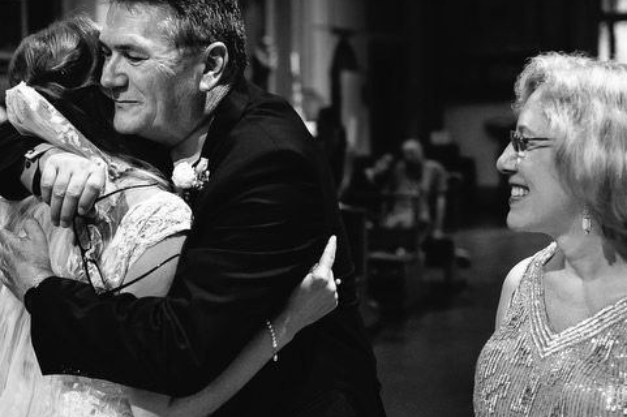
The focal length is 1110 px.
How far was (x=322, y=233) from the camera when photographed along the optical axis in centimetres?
176

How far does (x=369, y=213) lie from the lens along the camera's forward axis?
9667 mm

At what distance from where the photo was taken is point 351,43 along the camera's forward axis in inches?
599

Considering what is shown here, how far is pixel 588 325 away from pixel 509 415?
0.18 m

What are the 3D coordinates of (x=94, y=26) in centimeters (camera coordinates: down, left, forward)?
(-32, 38, 194)

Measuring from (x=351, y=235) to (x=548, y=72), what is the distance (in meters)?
4.64

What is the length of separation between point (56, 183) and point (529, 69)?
2.40ft

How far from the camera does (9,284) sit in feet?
5.78

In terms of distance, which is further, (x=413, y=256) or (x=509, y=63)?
(x=509, y=63)

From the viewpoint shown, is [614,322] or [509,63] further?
[509,63]

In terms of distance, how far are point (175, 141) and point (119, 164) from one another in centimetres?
11

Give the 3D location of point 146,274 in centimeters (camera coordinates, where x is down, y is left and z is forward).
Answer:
(10, 26, 169)

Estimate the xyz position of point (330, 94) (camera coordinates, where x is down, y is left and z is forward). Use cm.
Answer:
(-148, -22, 1449)

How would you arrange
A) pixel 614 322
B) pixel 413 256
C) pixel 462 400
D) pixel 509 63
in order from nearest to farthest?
pixel 614 322, pixel 462 400, pixel 413 256, pixel 509 63

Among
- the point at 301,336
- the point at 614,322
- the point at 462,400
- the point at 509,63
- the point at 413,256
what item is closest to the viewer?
the point at 614,322

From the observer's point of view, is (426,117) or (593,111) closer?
(593,111)

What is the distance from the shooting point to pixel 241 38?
183cm

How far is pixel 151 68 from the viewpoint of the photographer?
1.72m

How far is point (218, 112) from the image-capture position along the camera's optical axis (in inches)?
70.5

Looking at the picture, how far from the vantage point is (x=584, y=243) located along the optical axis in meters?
1.62

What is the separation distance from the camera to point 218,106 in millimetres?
1799

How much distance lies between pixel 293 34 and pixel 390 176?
3.89 meters

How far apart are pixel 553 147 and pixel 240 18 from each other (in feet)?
1.87
